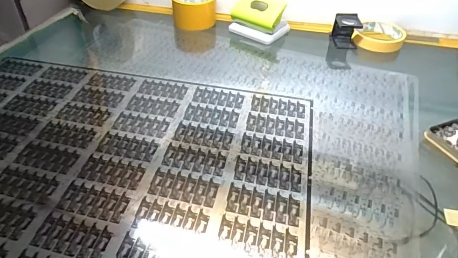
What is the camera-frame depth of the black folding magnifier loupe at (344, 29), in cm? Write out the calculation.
Edges: (346, 13), (346, 49)
True span across the view ~ 6.7 cm
Span in pixels = 49 - 13 = 36 px
Focal length ~ 340 px
Depth = focal length * true span / span in pixels = 340 * 6.7 / 36 = 63.3 cm
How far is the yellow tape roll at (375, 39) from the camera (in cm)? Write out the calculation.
Edges: (352, 34), (405, 41)
True span across the view ~ 10.0 cm
Span in pixels = sqrt((405 - 352)**2 + (41 - 34)**2) = 53 px
Depth = focal length * true span / span in pixels = 340 * 10.0 / 53 = 64.2 cm
